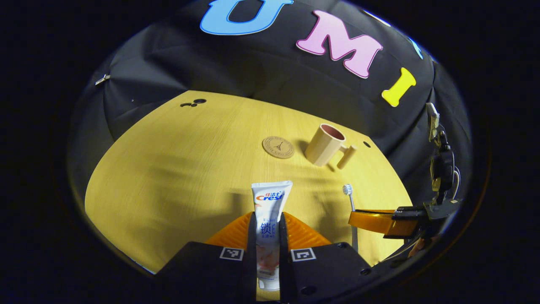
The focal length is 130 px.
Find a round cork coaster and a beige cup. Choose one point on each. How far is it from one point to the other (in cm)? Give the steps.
Round cork coaster: at (278, 147), depth ≈ 35.8 cm
Beige cup: at (327, 142), depth ≈ 29.2 cm
Gap in the image plane ≈ 11.0 cm
Depth gap = 35.8 - 29.2 = 6.6 cm
Distance = √(gap in the image plane² + depth gap²) = √(11.0² + 6.6²) = 12.8 cm
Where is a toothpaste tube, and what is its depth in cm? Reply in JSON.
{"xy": [271, 192], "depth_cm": 12.3}
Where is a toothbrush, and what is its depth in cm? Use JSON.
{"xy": [347, 188], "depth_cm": 21.1}
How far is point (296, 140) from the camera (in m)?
0.409
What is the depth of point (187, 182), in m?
0.208
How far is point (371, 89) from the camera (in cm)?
43.1
